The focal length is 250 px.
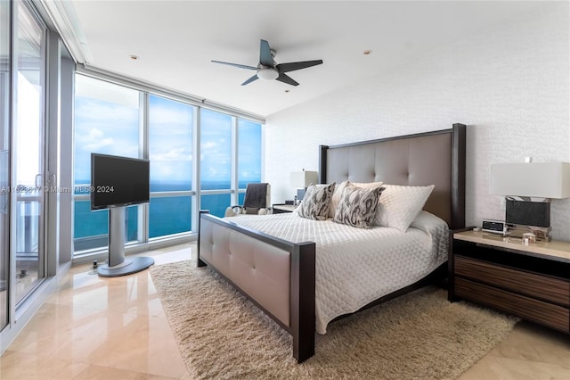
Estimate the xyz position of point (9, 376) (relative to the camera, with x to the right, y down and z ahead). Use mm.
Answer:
(-1518, 1028, 1382)

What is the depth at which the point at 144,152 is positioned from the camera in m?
3.96

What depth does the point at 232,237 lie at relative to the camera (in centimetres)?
226

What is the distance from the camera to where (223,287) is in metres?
2.57

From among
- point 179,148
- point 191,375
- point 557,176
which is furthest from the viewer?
point 179,148

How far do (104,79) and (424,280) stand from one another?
4.57m

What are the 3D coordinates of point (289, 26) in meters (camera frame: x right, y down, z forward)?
(0.04, -1.55, 2.38)

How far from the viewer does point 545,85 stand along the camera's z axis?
2160 millimetres

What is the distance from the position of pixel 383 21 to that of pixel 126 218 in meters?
4.38

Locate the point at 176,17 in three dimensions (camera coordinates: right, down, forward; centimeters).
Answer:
(-98, -156, 227)

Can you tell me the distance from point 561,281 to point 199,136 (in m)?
4.83

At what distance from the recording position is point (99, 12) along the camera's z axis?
2.20 m

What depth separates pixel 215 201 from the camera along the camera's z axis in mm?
5781

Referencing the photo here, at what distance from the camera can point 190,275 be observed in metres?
2.91

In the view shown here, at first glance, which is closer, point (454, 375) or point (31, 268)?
point (454, 375)

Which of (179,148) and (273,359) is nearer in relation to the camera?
(273,359)

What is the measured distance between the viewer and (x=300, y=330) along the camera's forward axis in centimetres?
148

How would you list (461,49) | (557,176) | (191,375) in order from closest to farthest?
(191,375)
(557,176)
(461,49)

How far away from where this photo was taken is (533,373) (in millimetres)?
1449

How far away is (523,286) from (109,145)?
16.9 feet

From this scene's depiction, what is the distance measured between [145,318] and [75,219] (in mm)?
2338

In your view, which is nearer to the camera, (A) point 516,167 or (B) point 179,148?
(A) point 516,167

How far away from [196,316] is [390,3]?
3.00 metres
